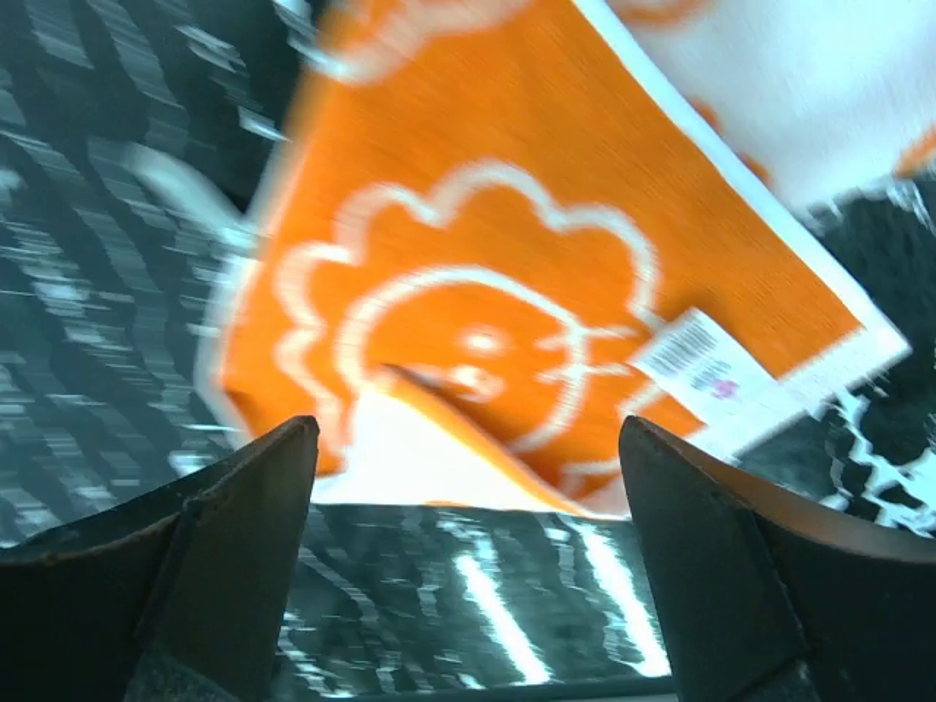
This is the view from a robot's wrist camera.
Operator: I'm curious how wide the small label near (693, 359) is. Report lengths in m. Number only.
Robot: 0.031
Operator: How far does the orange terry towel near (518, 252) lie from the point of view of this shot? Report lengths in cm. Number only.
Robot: 20.6
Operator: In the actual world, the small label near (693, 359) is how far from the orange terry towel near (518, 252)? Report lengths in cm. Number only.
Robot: 7.6
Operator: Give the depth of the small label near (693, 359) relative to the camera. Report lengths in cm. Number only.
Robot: 21.0
